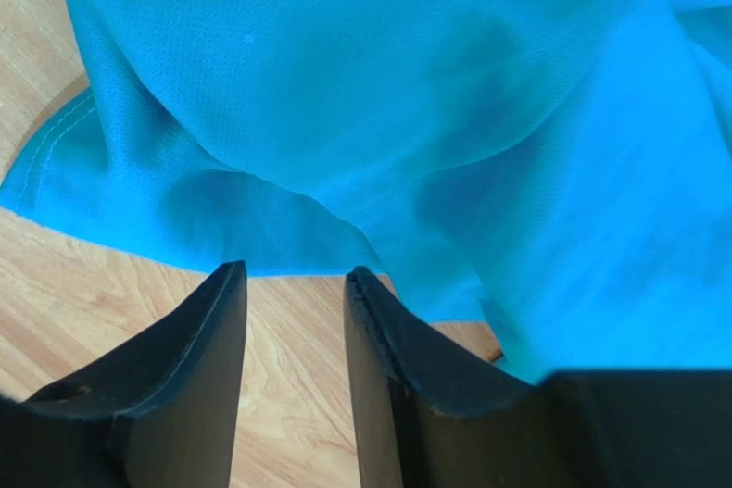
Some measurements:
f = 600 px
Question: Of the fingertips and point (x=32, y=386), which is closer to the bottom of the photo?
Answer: point (x=32, y=386)

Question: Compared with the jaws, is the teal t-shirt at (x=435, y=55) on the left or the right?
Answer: right

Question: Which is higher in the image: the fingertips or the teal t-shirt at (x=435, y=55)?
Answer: the teal t-shirt at (x=435, y=55)

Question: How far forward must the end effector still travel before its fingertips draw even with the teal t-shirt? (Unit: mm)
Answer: 50

